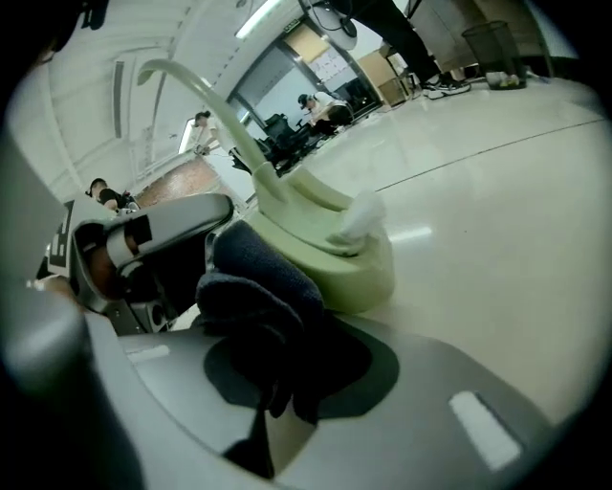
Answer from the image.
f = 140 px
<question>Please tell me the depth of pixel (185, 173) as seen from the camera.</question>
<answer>336 centimetres</answer>
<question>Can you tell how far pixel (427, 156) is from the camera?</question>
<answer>18 centimetres</answer>
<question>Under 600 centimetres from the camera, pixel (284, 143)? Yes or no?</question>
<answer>yes</answer>
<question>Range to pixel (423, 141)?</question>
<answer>22 centimetres</answer>
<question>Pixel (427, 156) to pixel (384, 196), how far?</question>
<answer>12 centimetres</answer>
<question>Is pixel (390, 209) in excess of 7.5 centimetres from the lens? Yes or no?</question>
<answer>yes</answer>
